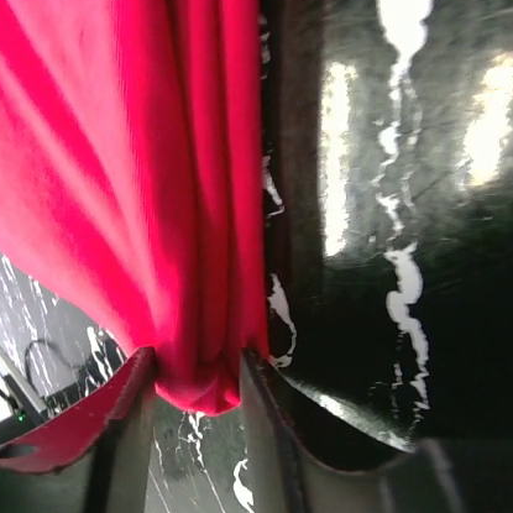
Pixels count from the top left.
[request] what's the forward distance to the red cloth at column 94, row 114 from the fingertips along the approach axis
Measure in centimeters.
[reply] 4 cm
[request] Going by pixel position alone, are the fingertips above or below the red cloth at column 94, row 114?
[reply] below
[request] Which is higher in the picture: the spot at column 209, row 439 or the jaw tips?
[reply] the jaw tips
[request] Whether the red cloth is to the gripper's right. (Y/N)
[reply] N
